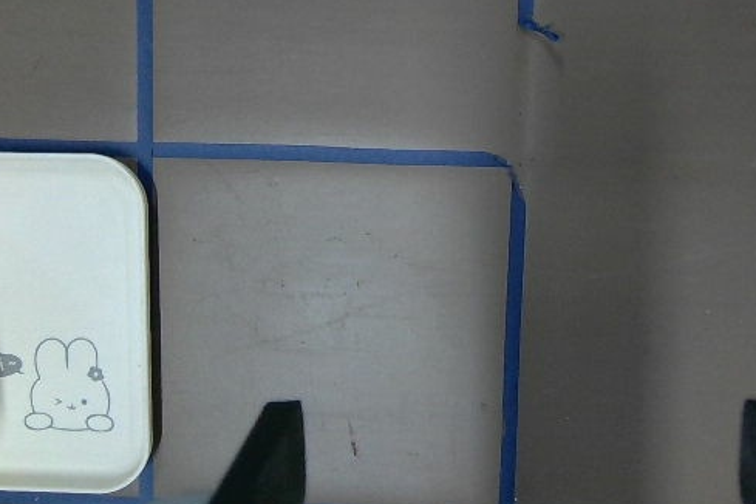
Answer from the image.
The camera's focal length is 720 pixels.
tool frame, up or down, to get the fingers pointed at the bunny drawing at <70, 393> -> Down.
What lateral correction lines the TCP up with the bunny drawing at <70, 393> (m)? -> Left: 0.282 meters.
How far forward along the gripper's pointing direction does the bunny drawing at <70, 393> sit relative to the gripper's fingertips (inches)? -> 11.7 inches.
